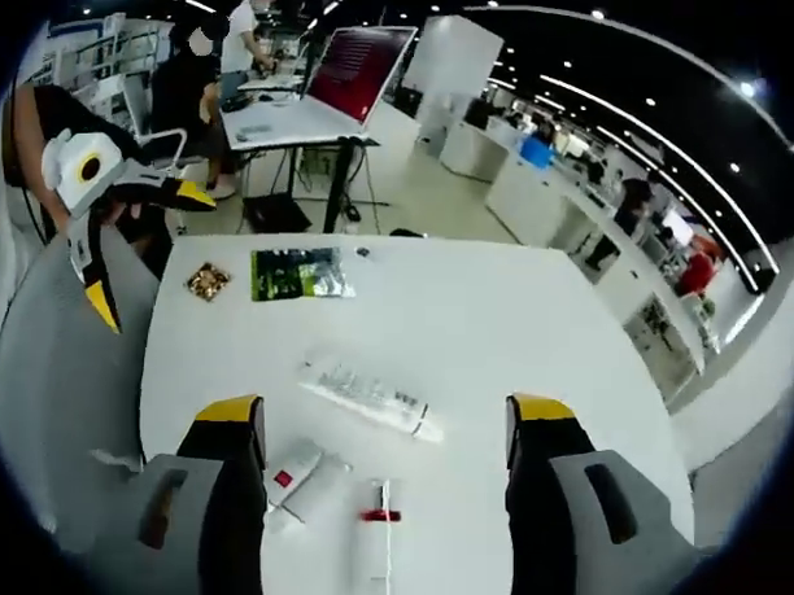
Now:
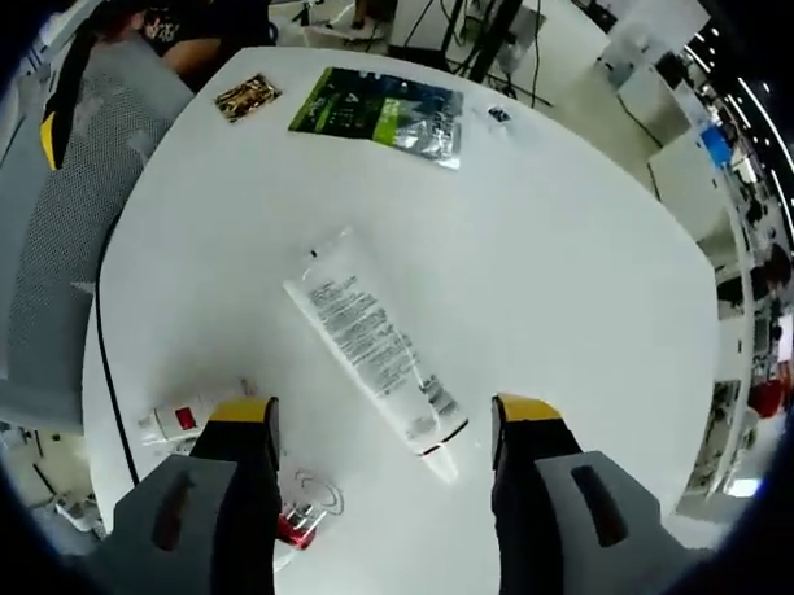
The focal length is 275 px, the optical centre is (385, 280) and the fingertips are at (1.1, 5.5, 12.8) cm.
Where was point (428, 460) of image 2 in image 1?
[420, 431]
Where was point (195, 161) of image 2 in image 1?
[195, 333]
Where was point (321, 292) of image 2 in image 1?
[323, 378]
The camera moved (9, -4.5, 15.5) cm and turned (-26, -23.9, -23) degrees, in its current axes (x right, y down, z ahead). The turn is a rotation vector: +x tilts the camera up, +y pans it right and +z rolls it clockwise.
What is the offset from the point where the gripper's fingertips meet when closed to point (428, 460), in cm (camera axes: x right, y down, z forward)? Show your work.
Match in image 1: (420, 431)
Lens distortion: large, but it mostly cancels out here
Corrected for the turn = (420, 431) rotated by (26, 23.9, 23) degrees = (496, 326)
Parallax in y = 326 − 460 = -134 px
Pixels from centre = 326 − 280 = 46 px
Depth = (focal length × move down − pixels from centre × move ahead) ÷ parallax = (275 × (-4.5) − 46 × 15.5) ÷ (-134) = (-1237.5 − 713) ÷ (-134) = -1950.5 ÷ (-134) = 14.6 cm
Right of the camera ≈ 2.8 cm
Down from the camera ≈ 11.6 cm
From the fingertips = (right, down, depth) − fingertips = (2.8, 11.6, 14.6) − (1.1, 5.5, 12.8) = (1.7, 6.1, 1.8) cm
If I closed now, would that point be between the fingertips? no
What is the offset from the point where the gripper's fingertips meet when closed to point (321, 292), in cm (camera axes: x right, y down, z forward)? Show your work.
Match in image 1: (323, 378)
Lens distortion: too large to triangulate
Estimated depth ≈ 17.8 cm
Right of the camera = (x − centre x) × depth ÷ focal length = (321 − 385) × 17.8 ÷ 275 = -4.1 cm
Down from the camera = (y − centre y) × depth ÷ focal length = (292 − 280) × 17.8 ÷ 275 = 0.8 cm
From the fingertips = (right, down, depth) − fingertips = (-4.1, 0.8, 17.8) − (1.1, 5.5, 12.8) = (-5.2, -4.7, 5.0) cm
If I closed now, would that point be between the fingertips? no
